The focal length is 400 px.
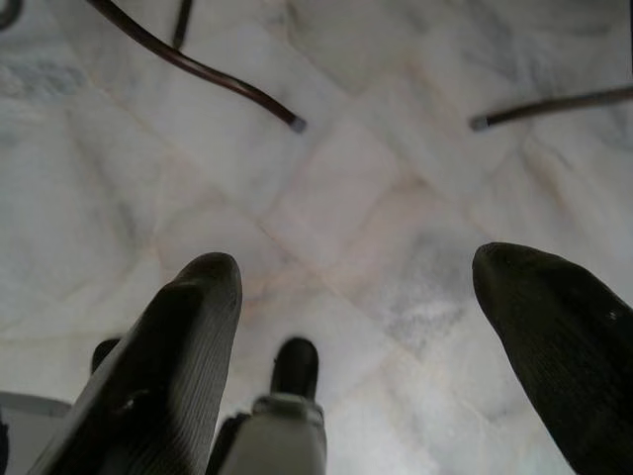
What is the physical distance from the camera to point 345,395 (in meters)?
0.661

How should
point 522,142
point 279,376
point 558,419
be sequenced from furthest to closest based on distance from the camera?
point 522,142, point 279,376, point 558,419

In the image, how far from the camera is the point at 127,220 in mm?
702

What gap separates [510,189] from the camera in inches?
29.45

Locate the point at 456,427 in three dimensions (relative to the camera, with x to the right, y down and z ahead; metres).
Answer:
(0.230, 0.322, 0.658)

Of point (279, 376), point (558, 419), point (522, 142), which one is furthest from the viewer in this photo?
point (522, 142)

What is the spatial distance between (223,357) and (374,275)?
24.58 inches

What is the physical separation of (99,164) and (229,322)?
0.747 metres

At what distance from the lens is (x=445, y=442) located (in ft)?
2.144

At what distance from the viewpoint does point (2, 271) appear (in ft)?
2.235

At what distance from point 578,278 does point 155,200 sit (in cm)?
72.2

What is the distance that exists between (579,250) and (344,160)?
1.510 ft

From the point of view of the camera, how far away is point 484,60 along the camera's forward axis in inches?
33.68

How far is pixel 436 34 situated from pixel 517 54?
0.184m

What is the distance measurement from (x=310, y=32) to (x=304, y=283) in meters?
0.514

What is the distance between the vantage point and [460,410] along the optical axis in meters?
0.663

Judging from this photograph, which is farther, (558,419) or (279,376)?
(279,376)

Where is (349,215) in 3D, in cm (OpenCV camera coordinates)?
(5.8, -3.1, 71.6)

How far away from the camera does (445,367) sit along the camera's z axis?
67.5 cm

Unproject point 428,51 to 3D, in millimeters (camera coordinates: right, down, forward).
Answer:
(236, -381, 844)

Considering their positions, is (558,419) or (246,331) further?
(246,331)

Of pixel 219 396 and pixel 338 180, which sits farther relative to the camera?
pixel 338 180

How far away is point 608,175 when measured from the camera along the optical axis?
0.796 m
